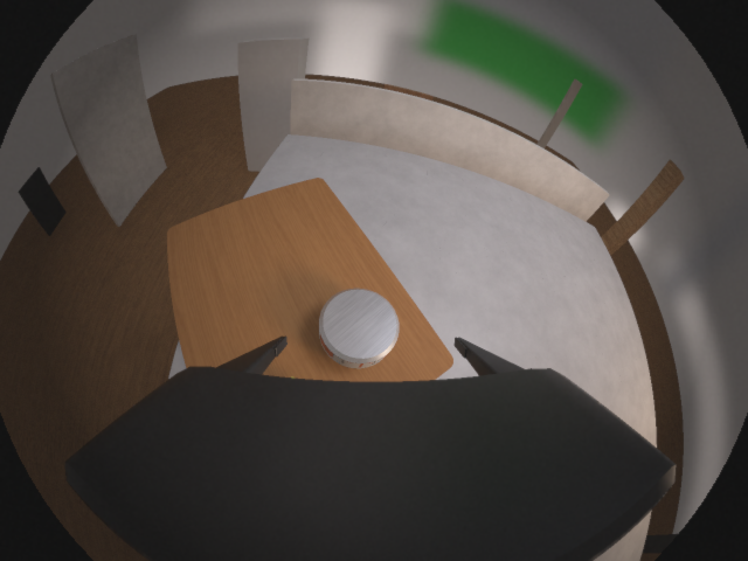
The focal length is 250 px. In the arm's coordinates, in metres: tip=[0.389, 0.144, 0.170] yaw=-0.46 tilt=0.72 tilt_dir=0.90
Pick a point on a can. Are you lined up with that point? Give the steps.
Can: at (358, 327)
Spot straight below the gripper: (350, 375)
Gap right in the image: about 0.003 m
Gap up in the image: about 0.044 m
Image right, in the arm's axes = (cos(yaw), sin(yaw)) = (cos(-0.46), sin(-0.46)) = (0.896, -0.444)
Image up, in the arm's axes = (-sin(yaw), cos(yaw)) = (0.444, 0.896)
Move = gap right * image right + gap up * image up = 0.003 * (0.896, -0.444) + 0.044 * (0.444, 0.896) = (0.022, 0.038) m
Goal = tip + move = (0.389, 0.144) + (0.022, 0.038) = (0.411, 0.182) m
Length of the move = sqrt(0.022^2 + 0.038^2) = 0.044 m
Lined up (within 0.02 m)? 0.044 >= 0.02, so no
